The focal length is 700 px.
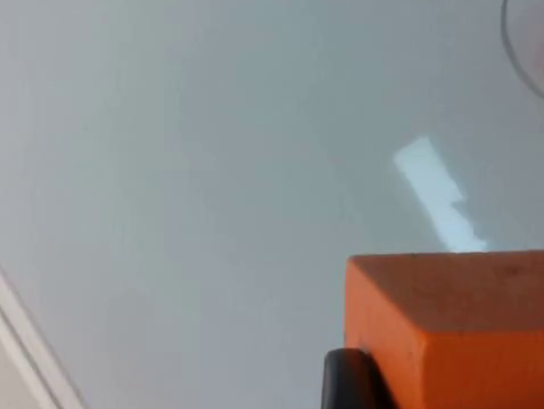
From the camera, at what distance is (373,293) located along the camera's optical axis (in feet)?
0.398

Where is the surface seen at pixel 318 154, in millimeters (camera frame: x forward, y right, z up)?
(376, 25, 27)

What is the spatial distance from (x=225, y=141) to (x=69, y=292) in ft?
0.368

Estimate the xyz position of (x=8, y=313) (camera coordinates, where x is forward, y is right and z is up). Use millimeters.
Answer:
(352, -133, -55)

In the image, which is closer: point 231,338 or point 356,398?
point 356,398

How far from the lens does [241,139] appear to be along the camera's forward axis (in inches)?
14.75

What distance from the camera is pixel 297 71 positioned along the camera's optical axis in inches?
15.07

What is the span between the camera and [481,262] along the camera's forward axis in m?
0.129

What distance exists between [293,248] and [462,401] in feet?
0.896

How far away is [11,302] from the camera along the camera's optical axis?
0.353 metres

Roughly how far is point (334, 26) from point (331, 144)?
0.219 feet

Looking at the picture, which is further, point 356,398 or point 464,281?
point 464,281

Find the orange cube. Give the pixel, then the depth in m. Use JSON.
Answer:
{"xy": [493, 353], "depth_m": 0.092}

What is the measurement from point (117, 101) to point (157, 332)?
0.124 meters

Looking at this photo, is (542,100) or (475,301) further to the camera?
(542,100)

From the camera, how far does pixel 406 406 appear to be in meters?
0.099

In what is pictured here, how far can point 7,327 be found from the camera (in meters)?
0.351

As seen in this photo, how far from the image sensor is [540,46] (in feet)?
1.285
